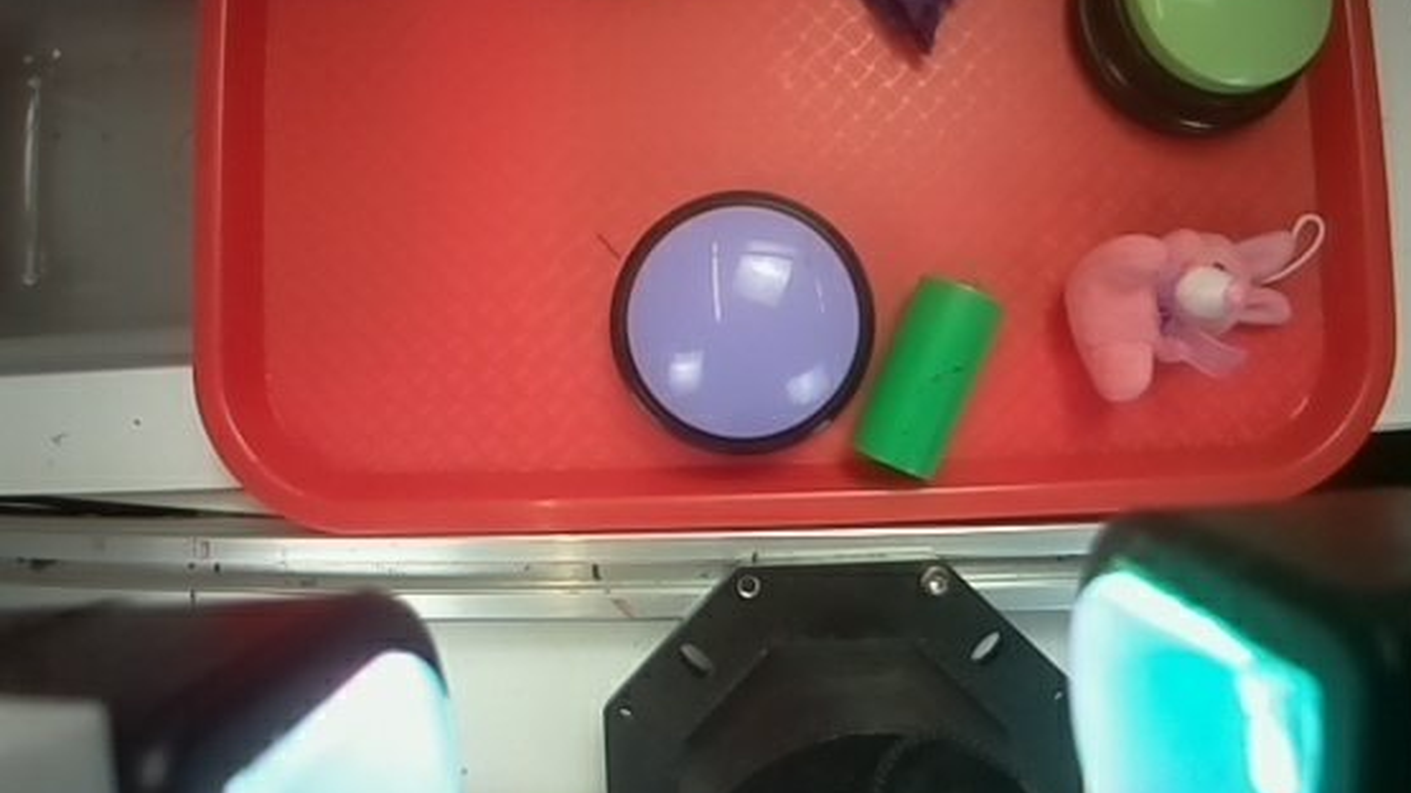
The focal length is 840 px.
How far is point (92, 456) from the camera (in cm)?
28.2
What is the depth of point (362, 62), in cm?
29.0
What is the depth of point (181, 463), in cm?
28.2
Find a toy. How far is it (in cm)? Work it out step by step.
Location: (1150, 296)
Edge pixels: (1191, 233), (1205, 372)
Size in the image = √((1205 − 1191)² + (372 − 233)²) = 140 px
Physical size ≈ 4.5 cm
Distance from the camera = focal length × physical size / size in the image = 840 × 4.5 / 140 = 27.0 cm
